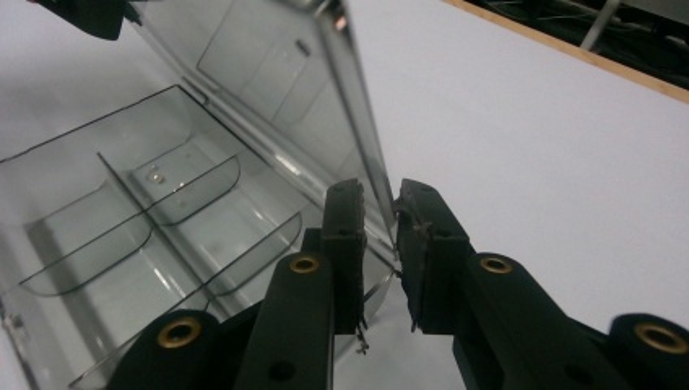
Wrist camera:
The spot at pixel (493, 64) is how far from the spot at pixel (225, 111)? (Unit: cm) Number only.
25.8
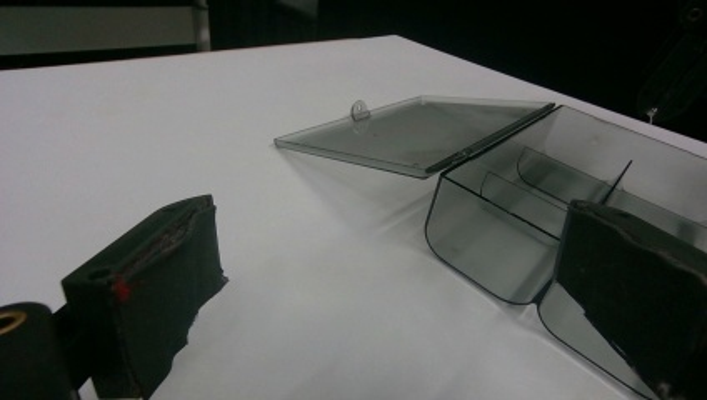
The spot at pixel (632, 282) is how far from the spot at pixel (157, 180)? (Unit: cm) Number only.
21.6
